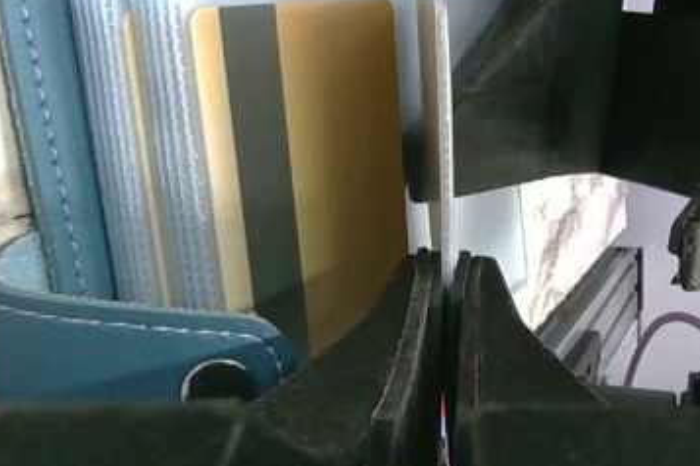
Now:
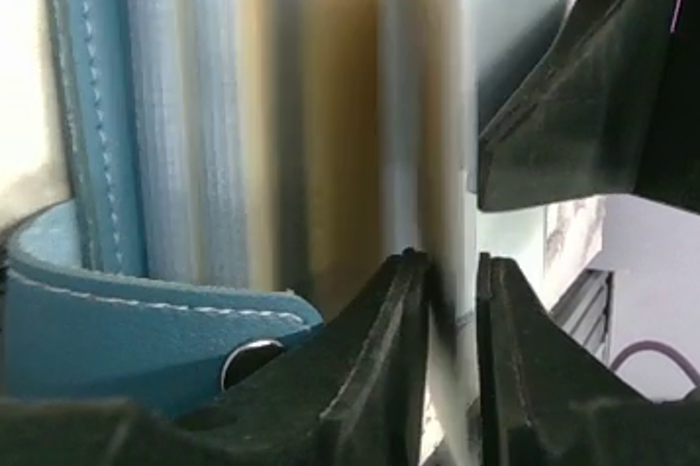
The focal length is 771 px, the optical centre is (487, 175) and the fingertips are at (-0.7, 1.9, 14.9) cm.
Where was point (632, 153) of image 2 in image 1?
[591, 135]
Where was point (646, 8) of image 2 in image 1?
out of view
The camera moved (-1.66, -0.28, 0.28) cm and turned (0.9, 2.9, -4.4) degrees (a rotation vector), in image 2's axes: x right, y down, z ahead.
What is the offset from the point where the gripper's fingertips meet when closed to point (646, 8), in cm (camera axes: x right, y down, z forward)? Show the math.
In image 1: out of view, so can't triangulate
Estimated depth ≈ 19.9 cm
Right of the camera = (x - centre x) · depth / focal length = (646 - 487) · 19.9 / 771 = 4.1 cm
Down from the camera = (y - centre y) · depth / focal length = (8 - 175) · 19.9 / 771 = -4.3 cm
Offset = (right, down, depth) - fingertips = (4.1, -4.3, 19.9) - (-0.7, 1.9, 14.9) = (4.8, -6.2, 5.0) cm
Would closing now pinch that exact spot? no
